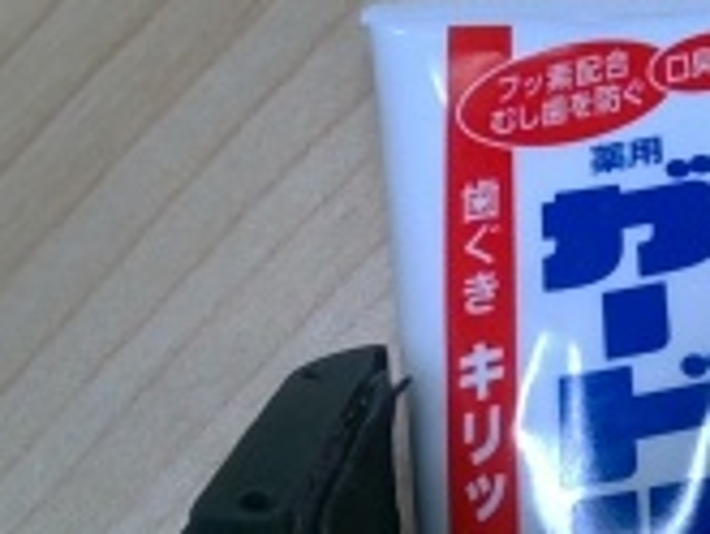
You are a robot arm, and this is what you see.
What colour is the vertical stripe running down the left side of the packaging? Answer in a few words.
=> Bright red
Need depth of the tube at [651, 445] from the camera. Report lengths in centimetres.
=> 8.9
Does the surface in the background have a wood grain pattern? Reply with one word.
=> Yes
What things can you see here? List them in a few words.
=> Toothpaste tube, dark gripper finger, wooden surface
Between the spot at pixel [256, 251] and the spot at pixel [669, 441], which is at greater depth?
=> spot at pixel [256, 251]
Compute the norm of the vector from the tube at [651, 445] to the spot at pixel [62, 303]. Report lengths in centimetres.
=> 8.0
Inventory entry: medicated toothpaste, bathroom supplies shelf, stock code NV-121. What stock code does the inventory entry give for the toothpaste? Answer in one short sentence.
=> The stock code is NV-121.
